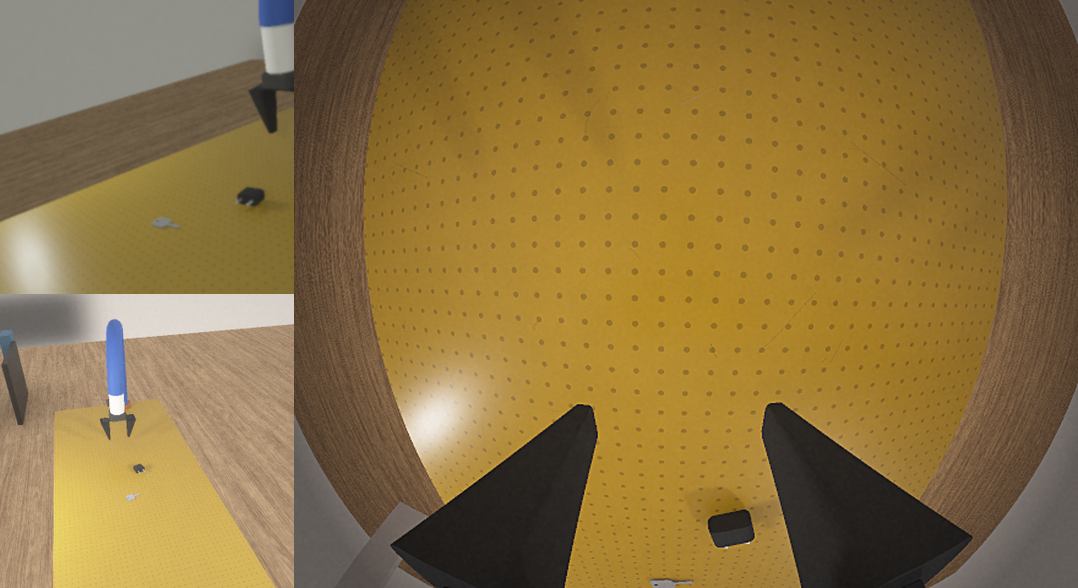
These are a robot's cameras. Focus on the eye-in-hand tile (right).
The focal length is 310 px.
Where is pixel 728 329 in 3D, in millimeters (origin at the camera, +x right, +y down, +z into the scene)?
(23, 19, 166)

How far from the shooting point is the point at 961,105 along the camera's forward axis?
0.13 meters

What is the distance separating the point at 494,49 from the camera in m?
0.12

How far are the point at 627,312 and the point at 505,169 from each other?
0.355 ft

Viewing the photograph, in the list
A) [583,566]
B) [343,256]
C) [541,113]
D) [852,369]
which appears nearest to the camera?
[541,113]

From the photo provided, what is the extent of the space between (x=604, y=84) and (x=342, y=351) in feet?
7.46

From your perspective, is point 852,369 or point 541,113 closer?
point 541,113

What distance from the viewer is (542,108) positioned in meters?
0.14

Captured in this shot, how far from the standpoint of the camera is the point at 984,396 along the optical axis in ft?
3.76

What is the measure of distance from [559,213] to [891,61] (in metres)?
0.23

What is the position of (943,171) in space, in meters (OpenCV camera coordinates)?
(0.172, -0.082, 0.146)

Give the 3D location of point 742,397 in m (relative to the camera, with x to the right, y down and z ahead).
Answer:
(0.033, 0.062, 0.176)

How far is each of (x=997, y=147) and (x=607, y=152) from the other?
0.971ft

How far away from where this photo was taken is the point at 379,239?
14.8cm

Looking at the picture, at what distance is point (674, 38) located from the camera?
0.425 ft

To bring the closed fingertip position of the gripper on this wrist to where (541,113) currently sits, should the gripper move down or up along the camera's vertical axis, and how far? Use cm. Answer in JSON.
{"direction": "up", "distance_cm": 15.0}

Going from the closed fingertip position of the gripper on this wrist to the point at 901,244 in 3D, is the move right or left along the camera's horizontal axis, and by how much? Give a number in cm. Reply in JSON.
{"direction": "right", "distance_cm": 13.6}

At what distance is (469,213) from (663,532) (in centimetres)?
27.8

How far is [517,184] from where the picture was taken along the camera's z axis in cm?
14.6

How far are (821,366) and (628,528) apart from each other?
0.20 metres

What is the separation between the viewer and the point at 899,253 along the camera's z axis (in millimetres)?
158

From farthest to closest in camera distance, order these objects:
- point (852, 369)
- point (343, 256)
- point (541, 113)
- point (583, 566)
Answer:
point (343, 256), point (583, 566), point (852, 369), point (541, 113)

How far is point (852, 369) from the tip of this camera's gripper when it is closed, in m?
0.12

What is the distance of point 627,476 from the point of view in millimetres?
190

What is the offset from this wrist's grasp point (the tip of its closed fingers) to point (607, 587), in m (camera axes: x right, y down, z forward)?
(-0.088, 0.291, 0.123)

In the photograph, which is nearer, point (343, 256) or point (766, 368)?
point (766, 368)

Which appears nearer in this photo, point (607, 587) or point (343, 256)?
point (607, 587)
